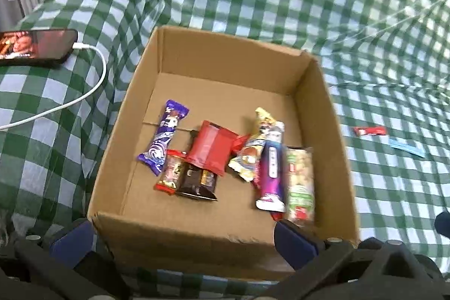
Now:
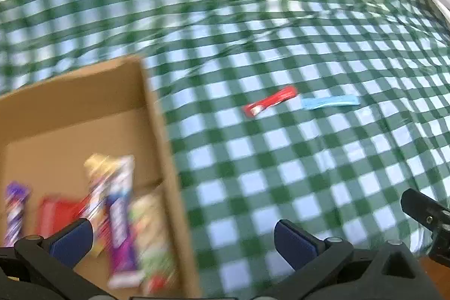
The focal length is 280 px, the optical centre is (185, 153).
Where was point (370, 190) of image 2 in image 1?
[423, 215]
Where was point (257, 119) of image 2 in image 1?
[360, 138]
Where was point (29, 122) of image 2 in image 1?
[197, 63]
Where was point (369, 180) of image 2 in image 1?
[423, 208]
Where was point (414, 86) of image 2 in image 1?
out of view
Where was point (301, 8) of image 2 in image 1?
[396, 78]
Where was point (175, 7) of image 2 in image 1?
[314, 37]
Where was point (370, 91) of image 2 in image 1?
[432, 152]
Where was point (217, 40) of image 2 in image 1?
[338, 75]
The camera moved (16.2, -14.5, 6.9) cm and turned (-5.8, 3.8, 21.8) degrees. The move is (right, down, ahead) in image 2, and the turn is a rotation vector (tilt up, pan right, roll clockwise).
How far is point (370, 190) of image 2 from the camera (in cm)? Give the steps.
Same point in image 1: (423, 215)
Lens distortion: too large to triangulate
Estimated depth ≈ 33.3 cm
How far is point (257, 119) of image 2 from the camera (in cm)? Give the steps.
Same point in image 1: (360, 138)
Lens distortion: too large to triangulate
Estimated depth ≈ 41.5 cm
